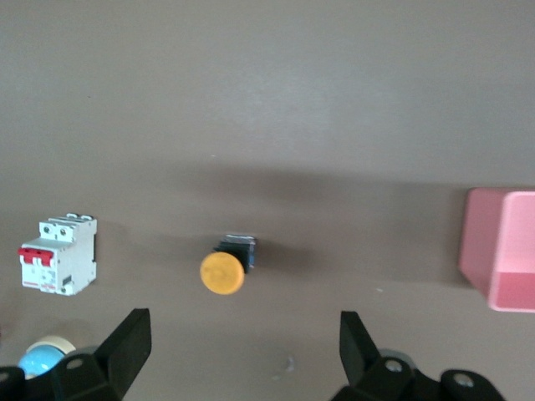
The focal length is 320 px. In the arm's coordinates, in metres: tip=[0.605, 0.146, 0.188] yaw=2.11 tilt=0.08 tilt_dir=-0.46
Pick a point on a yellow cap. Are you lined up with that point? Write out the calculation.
Yellow cap: pixel (221, 271)
Where the gripper would land: (269, 227)
Error right in the picture ≈ -0.039 m
Error up in the picture ≈ -0.020 m
Picture right, in the arm's axes = (cos(yaw), sin(yaw)) = (cos(2.11), sin(2.11)) = (-0.513, 0.858)
Picture up, in the arm's axes = (-sin(yaw), cos(yaw)) = (-0.858, -0.513)
Move = error right * picture right + error up * picture up = -0.039 * (-0.513, 0.858) + (-0.020) * (-0.858, -0.513) = (0.037, -0.023) m
Target = tip + move = (0.605, 0.146) + (0.037, -0.023) = (0.642, 0.123) m
Length of the move = sqrt(0.037^2 + (-0.023)^2) = 0.044 m
Lined up (within 0.02 m)? 0.044 >= 0.02, so no
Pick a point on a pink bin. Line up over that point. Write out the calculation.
Pink bin: pixel (496, 262)
Where the gripper would land: (269, 227)
Error right in the picture ≈ 0.202 m
Error up in the picture ≈ -0.015 m
Picture right, in the arm's axes = (cos(yaw), sin(yaw)) = (cos(2.11), sin(2.11)) = (-0.513, 0.858)
Picture up, in the arm's axes = (-sin(yaw), cos(yaw)) = (-0.858, -0.513)
Move = error right * picture right + error up * picture up = 0.202 * (-0.513, 0.858) + (-0.015) * (-0.858, -0.513) = (-0.091, 0.181) m
Target = tip + move = (0.605, 0.146) + (-0.091, 0.181) = (0.514, 0.327) m
Length of the move = sqrt((-0.091)^2 + 0.181^2) = 0.203 m
Lined up before moving (within 0.02 m)? 0.203 >= 0.02, so no
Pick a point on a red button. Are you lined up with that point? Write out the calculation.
Red button: pixel (28, 252)
Where the gripper would land: (269, 227)
Error right in the picture ≈ -0.223 m
Error up in the picture ≈ -0.007 m
Picture right, in the arm's axes = (cos(yaw), sin(yaw)) = (cos(2.11), sin(2.11)) = (-0.513, 0.858)
Picture up, in the arm's axes = (-sin(yaw), cos(yaw)) = (-0.858, -0.513)
Move = error right * picture right + error up * picture up = -0.223 * (-0.513, 0.858) + (-0.007) * (-0.858, -0.513) = (0.120, -0.188) m
Target = tip + move = (0.605, 0.146) + (0.120, -0.188) = (0.725, -0.042) m
Length of the move = sqrt(0.120^2 + (-0.188)^2) = 0.223 m
Lined up (within 0.02 m)? 0.223 >= 0.02, so no
